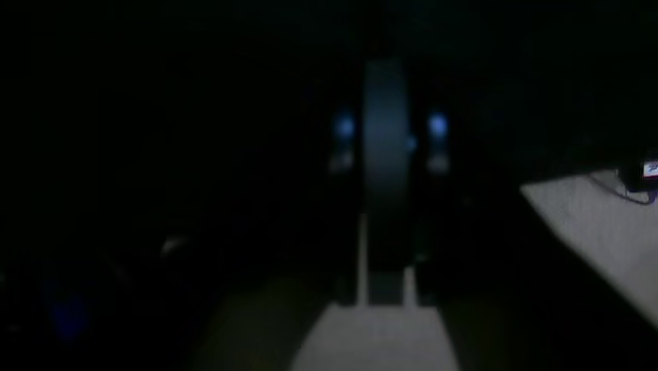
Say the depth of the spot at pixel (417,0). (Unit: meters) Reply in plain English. 0.111 metres or so.
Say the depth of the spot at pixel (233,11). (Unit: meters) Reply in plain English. 0.117 metres or so.
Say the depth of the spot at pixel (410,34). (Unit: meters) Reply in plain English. 0.114 metres or so.
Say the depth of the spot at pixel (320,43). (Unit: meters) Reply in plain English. 0.118 metres or so.
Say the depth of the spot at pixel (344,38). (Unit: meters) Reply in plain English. 0.117 metres or so.
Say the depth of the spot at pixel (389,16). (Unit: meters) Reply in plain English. 0.113 metres or so.
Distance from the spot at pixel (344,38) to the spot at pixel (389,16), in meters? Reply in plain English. The distance is about 0.010 metres.
